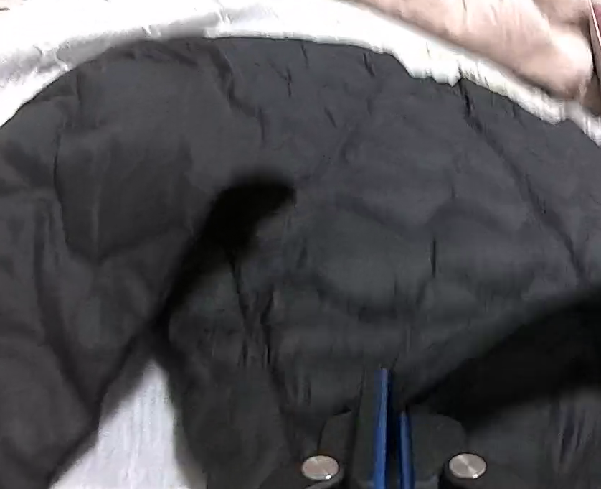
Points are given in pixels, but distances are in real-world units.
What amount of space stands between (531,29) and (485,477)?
2.781 feet

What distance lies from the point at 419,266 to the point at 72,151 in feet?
0.593

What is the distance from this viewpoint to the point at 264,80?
1.011 ft

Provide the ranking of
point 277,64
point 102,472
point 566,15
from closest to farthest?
point 102,472 < point 277,64 < point 566,15

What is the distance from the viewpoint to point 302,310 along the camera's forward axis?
0.598ft

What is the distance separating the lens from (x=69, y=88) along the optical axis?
0.733 ft

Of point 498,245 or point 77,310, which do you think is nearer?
point 77,310

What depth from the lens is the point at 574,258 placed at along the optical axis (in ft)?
0.953

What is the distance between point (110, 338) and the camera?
5.82 inches

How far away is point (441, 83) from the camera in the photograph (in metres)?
0.453

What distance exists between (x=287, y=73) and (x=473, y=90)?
27.2cm

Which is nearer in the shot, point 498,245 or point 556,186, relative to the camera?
point 498,245

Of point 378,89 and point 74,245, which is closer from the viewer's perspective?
point 74,245

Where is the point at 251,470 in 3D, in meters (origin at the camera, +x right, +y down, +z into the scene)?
(-0.019, 0.074, 0.133)

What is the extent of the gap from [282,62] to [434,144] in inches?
5.49

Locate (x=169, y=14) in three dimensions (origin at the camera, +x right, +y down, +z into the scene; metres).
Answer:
(-0.142, -0.229, 0.390)

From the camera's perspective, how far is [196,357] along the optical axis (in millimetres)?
158

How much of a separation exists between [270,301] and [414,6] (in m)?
0.682

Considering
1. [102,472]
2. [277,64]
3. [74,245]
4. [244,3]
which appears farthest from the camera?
[244,3]

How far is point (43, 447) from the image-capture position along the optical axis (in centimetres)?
11.8

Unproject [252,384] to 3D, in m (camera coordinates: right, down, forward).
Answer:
(-0.019, 0.051, 0.157)

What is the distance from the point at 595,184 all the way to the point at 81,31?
534 millimetres

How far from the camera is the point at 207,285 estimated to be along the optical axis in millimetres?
176
